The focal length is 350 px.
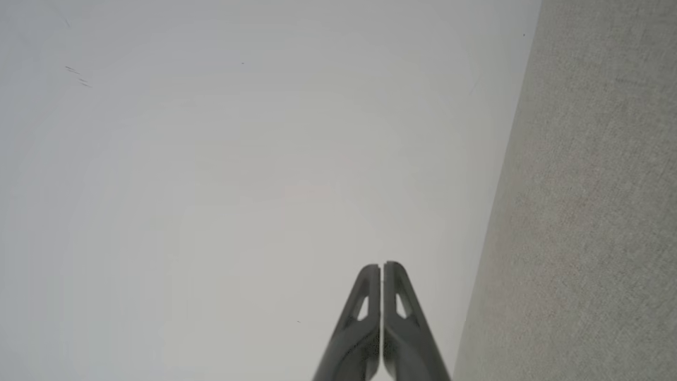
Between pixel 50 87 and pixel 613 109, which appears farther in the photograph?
pixel 50 87

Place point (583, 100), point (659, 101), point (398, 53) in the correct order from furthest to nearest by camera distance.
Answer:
point (398, 53)
point (583, 100)
point (659, 101)

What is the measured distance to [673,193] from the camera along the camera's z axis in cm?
14.4

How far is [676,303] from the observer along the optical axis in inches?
5.44

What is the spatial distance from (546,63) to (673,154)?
17.4 cm

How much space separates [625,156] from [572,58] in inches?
4.07

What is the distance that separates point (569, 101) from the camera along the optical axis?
244 millimetres

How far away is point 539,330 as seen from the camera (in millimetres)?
260

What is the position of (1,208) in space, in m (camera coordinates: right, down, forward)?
(-0.509, 0.027, 0.556)

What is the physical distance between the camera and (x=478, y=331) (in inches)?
16.66

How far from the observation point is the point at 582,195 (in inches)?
8.46

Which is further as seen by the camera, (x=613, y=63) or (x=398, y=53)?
(x=398, y=53)

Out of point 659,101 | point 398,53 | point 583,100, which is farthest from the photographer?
point 398,53

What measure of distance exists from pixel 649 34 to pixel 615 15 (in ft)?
0.125

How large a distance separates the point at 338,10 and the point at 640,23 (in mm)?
339

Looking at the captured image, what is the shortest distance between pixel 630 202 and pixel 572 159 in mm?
66

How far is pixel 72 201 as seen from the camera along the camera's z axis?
1.777 ft

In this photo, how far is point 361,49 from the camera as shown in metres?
0.455

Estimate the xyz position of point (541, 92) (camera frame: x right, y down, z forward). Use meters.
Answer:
(0.179, -0.088, 0.295)

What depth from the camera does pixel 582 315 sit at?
0.676ft

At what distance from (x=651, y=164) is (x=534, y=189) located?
133 mm

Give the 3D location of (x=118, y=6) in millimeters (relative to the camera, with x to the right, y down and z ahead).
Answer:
(-270, -226, 461)

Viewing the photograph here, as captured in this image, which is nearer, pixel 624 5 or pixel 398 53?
pixel 624 5
